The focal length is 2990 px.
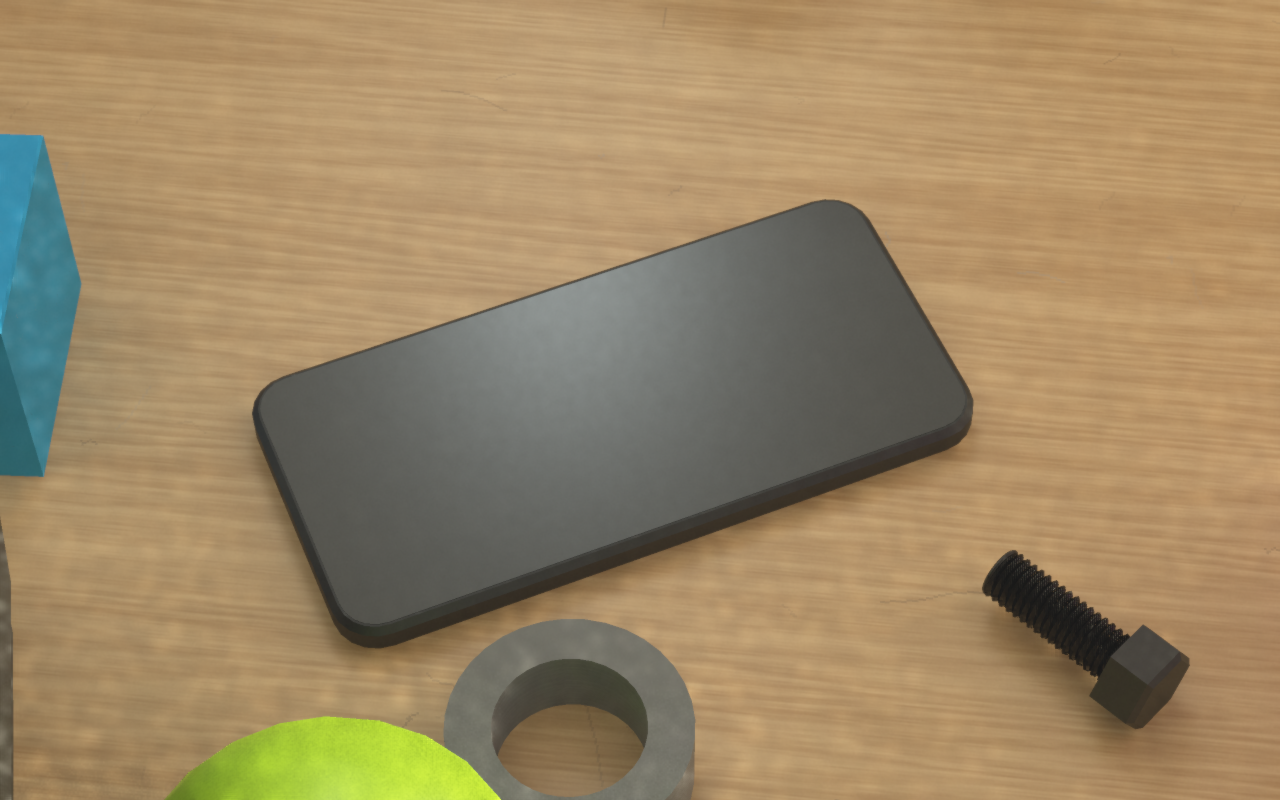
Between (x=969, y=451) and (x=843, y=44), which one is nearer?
(x=969, y=451)

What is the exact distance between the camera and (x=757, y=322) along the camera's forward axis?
0.680 m

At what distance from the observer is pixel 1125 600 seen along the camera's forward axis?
0.646 metres

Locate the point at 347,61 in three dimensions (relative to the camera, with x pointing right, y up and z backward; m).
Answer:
(-0.072, 0.084, -0.737)

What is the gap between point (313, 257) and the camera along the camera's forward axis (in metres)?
0.702

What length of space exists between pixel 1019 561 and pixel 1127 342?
0.076 meters

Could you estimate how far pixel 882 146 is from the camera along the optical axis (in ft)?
2.364

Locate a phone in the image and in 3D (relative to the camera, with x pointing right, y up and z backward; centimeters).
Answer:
[606, 420], at (-0.7, -0.5, -66.4)

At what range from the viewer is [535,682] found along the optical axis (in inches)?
24.43

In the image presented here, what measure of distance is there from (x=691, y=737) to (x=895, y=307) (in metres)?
0.127

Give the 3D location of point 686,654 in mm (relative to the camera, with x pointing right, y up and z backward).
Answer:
(10, -54, -639)

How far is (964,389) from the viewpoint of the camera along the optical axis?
66.9 cm

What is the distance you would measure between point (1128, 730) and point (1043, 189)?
14.7 centimetres

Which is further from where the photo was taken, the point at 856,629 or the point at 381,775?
the point at 856,629

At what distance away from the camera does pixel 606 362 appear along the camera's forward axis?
2.209 feet

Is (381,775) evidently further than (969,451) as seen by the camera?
No

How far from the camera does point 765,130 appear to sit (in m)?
0.724

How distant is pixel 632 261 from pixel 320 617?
11.4 centimetres
